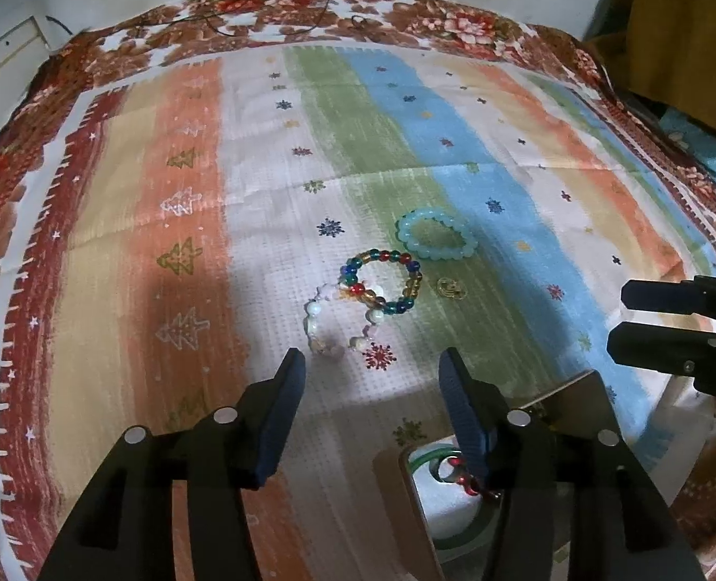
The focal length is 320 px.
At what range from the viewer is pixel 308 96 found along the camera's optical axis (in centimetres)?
38.6

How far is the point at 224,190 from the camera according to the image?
0.28m

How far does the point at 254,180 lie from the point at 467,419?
0.29m

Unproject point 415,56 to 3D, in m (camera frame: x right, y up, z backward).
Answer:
(0.116, 0.492, -0.534)

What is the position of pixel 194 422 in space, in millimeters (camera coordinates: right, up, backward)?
(-105, -85, -174)

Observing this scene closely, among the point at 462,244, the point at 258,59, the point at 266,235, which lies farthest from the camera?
the point at 258,59

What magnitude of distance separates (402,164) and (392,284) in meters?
0.16

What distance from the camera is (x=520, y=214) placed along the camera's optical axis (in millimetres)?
323

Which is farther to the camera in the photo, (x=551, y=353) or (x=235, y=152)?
(x=235, y=152)

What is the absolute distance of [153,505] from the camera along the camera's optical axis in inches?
1.88

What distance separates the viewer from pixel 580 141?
0.48 m

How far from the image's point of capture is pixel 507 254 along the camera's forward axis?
28.9cm

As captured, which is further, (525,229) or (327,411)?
(525,229)

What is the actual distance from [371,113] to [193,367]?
368 millimetres

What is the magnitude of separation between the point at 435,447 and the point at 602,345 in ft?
0.68

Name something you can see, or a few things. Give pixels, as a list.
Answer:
- pale turquoise bracelet (436, 233)
- multicoloured bead bracelet (381, 280)
- mustard fabric (688, 33)
- white bead bracelet (337, 325)

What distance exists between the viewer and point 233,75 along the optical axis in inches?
15.83

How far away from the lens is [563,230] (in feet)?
1.06
